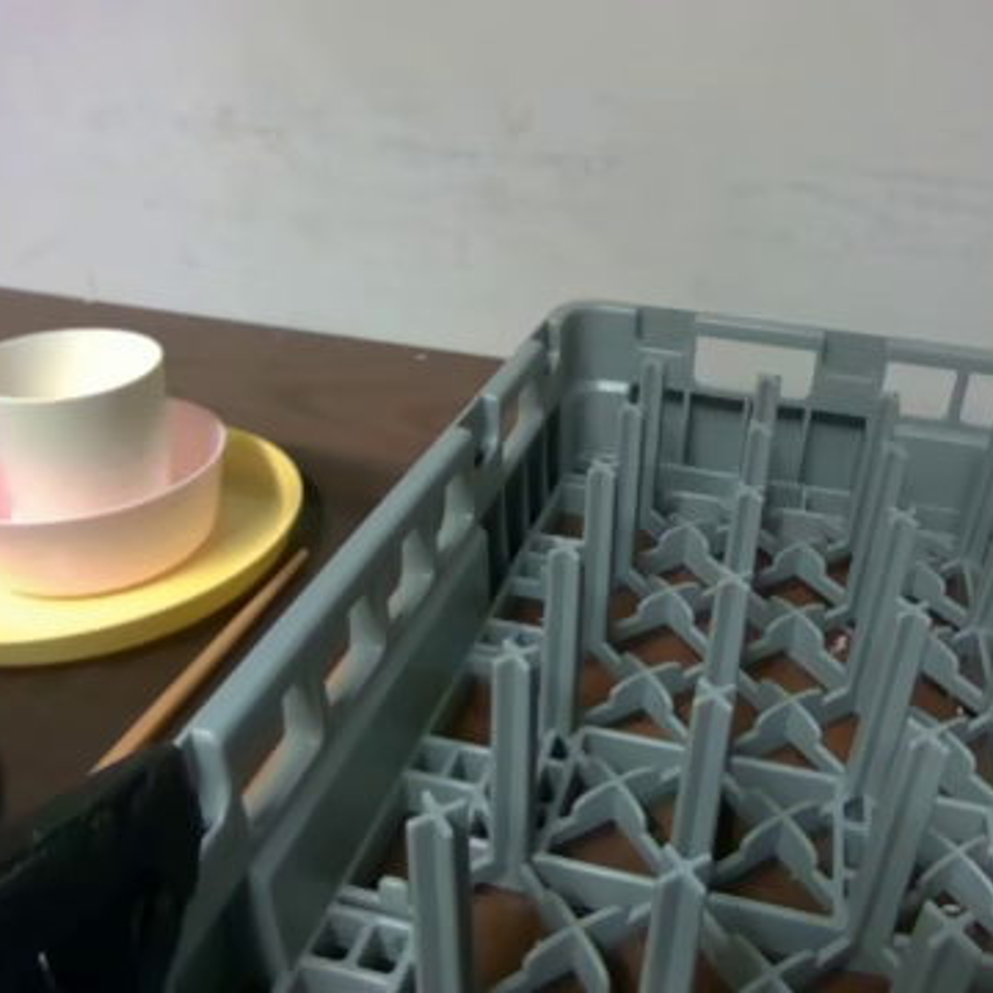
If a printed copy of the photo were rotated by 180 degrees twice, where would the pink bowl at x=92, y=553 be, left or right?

left

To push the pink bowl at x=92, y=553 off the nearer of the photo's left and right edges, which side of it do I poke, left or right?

right

